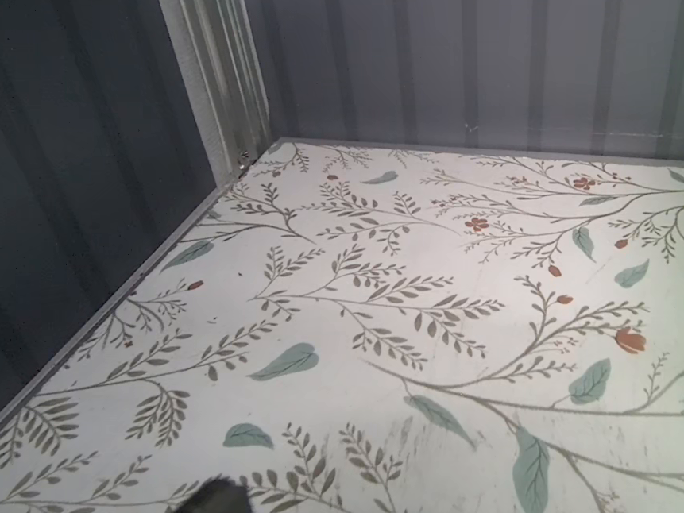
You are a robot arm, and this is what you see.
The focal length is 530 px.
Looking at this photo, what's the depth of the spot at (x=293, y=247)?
The camera depth at the spot at (x=293, y=247) is 361 mm.
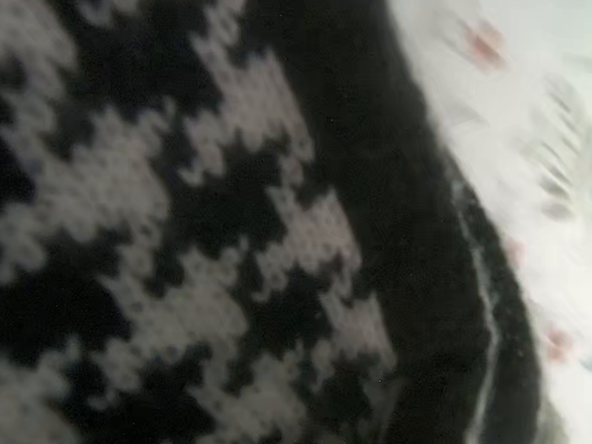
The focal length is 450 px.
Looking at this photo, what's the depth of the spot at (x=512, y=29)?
The camera depth at the spot at (x=512, y=29) is 117 mm.
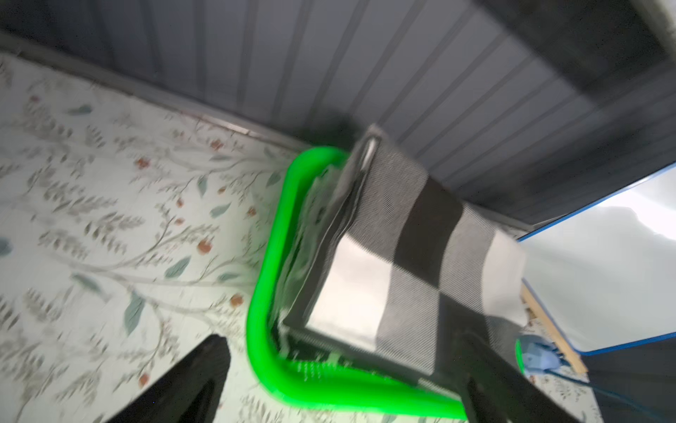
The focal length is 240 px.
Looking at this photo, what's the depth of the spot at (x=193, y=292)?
The camera depth at the spot at (x=193, y=292) is 272 mm.
